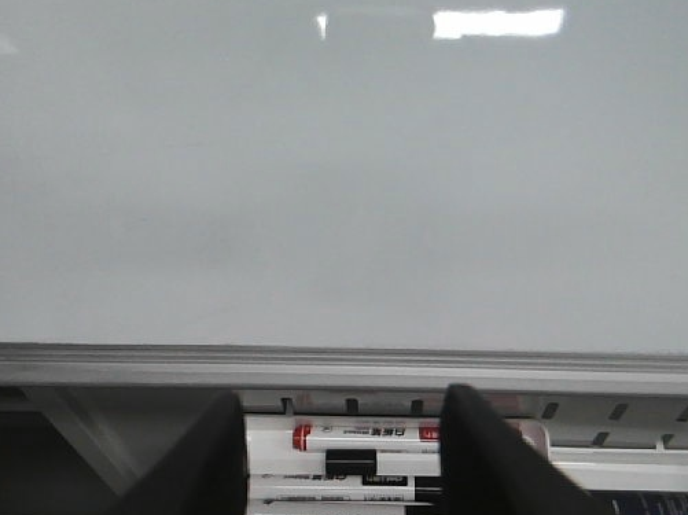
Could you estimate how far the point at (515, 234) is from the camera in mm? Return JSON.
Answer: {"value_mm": 265}
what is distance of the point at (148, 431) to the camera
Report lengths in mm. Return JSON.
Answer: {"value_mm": 451}
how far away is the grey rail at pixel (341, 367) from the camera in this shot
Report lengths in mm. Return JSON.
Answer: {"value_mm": 291}
